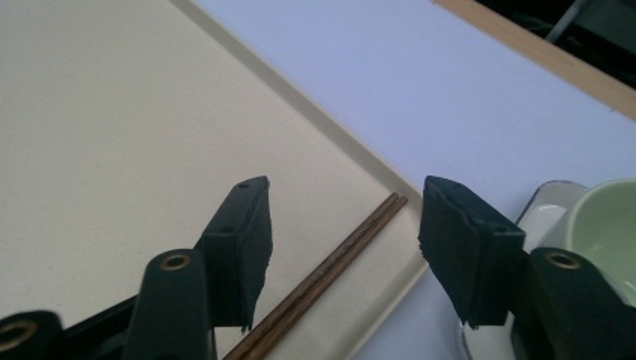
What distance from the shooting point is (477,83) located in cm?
28.6

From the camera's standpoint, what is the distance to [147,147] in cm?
19.8

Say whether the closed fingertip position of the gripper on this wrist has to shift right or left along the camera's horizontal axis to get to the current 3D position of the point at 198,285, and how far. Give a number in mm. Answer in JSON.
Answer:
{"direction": "left", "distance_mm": 31}

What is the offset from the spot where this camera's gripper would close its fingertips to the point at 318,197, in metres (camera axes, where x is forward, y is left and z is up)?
(0.083, 0.008, -0.004)

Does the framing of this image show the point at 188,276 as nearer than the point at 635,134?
Yes

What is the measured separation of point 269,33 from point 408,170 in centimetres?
17.0

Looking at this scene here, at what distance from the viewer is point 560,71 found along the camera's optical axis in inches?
13.84

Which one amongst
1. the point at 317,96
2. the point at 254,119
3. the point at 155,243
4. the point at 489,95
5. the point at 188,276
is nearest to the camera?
the point at 188,276

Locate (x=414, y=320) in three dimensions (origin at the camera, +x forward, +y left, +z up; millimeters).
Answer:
(167, -50, -72)

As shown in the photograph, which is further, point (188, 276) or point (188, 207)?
point (188, 207)

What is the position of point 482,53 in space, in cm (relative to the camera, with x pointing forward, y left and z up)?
(31.2, -15.9, 12.2)

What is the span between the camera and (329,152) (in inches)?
8.47

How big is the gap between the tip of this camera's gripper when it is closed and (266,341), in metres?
0.078

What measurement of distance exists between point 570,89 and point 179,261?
368 mm

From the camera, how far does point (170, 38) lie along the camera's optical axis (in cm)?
25.4

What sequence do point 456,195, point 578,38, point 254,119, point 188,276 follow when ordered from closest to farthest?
point 188,276 → point 456,195 → point 254,119 → point 578,38

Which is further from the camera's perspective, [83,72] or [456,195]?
[83,72]

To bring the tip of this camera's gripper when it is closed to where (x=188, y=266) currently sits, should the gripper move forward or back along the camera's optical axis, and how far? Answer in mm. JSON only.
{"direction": "back", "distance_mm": 47}

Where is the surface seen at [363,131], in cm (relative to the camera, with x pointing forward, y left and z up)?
(23.5, -3.3, 3.5)

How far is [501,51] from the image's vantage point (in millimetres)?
319

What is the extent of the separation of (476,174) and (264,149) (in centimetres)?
14.7

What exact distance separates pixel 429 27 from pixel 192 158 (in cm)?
26.5

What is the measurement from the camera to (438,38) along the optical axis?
315mm

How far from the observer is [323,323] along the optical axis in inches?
6.22

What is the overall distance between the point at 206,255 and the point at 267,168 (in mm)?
135

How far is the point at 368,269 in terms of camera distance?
17.6cm

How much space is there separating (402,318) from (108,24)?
297 mm
